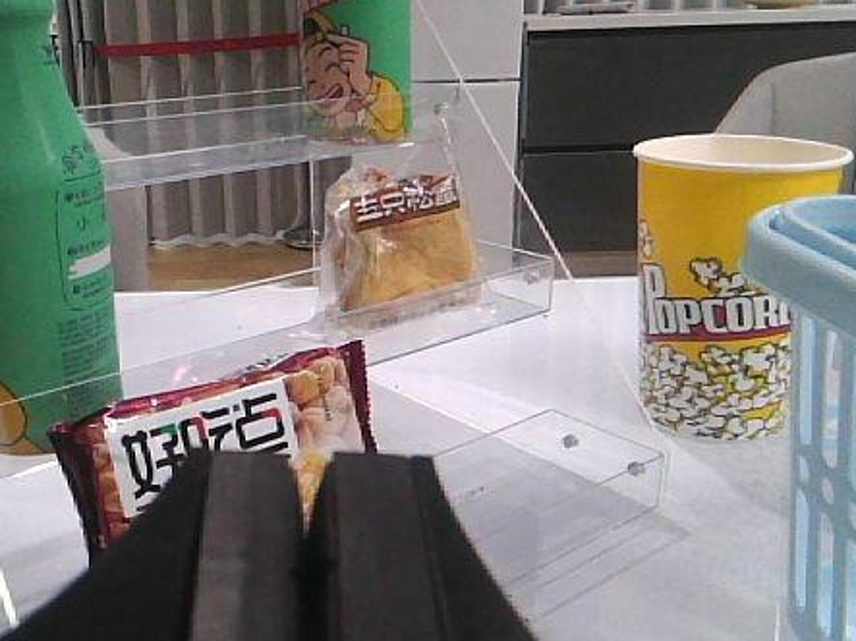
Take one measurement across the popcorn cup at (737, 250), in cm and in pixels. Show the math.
Real size ≈ 19.4 cm
Opposite edges: (728, 439), (743, 136)
Apparent size = sqrt((743 - 728)^2 + (439 - 136)^2) = 303 px
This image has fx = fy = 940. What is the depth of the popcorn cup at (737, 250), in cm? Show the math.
Distance = focal length * real size / apparent size = 940 * 19.4 / 303 = 60.2 cm
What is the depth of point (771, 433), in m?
0.596
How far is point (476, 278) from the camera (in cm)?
51.7
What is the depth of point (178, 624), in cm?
7.9
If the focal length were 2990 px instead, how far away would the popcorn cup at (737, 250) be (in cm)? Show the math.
Distance = focal length * real size / apparent size = 2990 * 19.4 / 303 = 191.4 cm
